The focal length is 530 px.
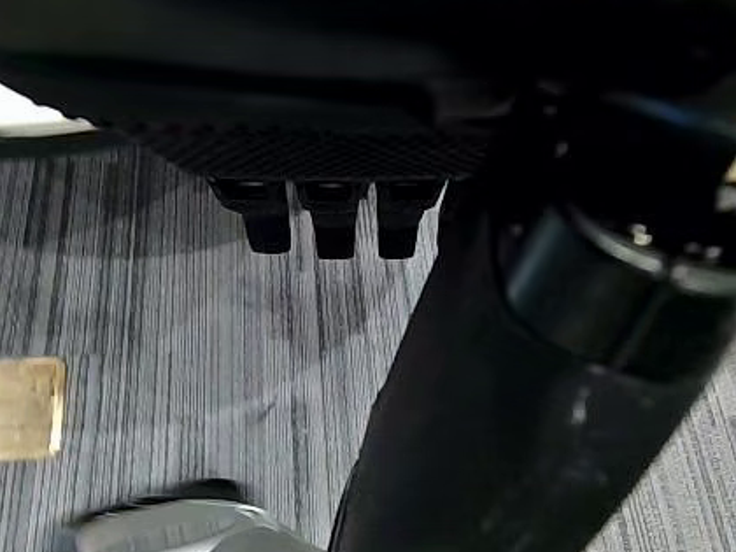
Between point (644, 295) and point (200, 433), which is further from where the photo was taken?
point (200, 433)

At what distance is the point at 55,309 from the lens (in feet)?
2.172

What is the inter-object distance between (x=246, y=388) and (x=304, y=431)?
91 millimetres

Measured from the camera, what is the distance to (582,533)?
60mm

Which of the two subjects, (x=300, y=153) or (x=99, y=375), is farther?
(x=99, y=375)

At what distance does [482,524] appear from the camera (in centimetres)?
6.1

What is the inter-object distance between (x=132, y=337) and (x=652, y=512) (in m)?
0.701

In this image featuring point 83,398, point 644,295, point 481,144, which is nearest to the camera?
point 644,295

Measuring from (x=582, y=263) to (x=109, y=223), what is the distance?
77.5 cm

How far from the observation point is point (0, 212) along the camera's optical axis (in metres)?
0.711

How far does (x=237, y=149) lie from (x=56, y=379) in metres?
0.666

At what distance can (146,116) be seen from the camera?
0.205 ft

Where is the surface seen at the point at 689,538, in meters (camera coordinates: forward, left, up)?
(0.651, -0.416, -0.339)

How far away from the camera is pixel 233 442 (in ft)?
2.031

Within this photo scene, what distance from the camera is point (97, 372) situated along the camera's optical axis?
63.4cm

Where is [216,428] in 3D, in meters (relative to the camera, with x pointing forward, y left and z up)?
(0.623, 0.181, -0.183)

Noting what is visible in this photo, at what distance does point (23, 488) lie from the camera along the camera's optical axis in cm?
56.4

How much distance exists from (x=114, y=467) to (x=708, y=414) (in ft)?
2.589

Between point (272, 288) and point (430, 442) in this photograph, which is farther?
point (272, 288)

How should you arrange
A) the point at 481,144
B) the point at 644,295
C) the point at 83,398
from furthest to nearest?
the point at 83,398 → the point at 481,144 → the point at 644,295

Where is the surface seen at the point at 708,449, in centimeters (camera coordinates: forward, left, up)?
(71.4, -47.5, -24.1)

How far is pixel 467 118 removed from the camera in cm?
5.9

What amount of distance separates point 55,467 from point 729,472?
85.7 centimetres
